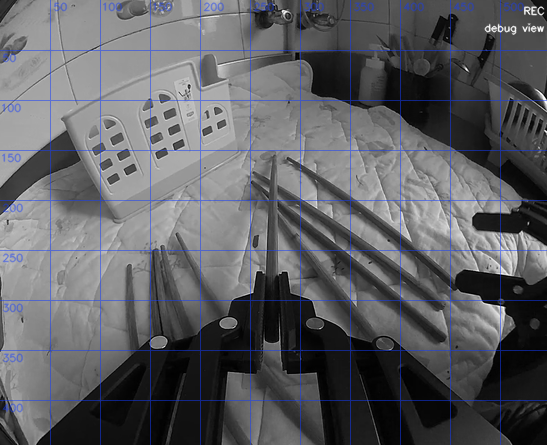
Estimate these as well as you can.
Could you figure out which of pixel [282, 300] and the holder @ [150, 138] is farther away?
holder @ [150, 138]

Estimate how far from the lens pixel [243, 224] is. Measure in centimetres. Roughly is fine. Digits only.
21

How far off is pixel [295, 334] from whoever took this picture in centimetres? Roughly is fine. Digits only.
7

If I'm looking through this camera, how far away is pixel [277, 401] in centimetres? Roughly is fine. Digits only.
11

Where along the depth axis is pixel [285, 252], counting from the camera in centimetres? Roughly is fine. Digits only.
18

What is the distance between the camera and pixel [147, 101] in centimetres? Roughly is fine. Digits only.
17

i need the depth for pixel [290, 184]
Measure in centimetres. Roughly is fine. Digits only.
25

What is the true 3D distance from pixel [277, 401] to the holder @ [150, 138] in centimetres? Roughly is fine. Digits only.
25

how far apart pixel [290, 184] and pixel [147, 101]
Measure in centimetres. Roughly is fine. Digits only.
18

